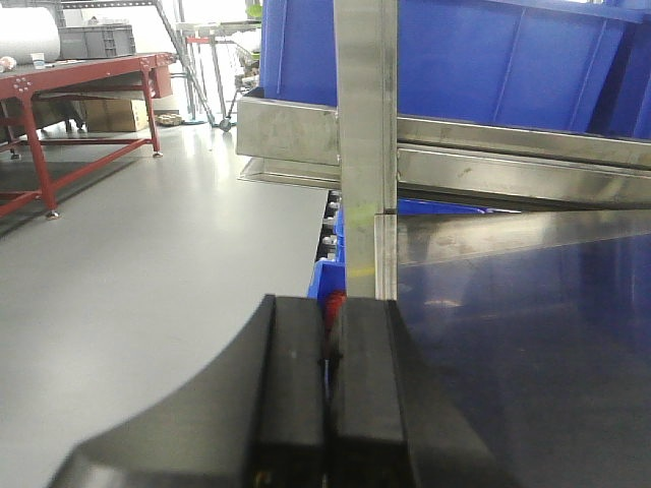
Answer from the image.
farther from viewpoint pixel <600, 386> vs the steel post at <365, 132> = The steel post at <365, 132>
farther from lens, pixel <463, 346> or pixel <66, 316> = Pixel <66, 316>
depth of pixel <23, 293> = 2.08 m
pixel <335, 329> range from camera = 0.11 m
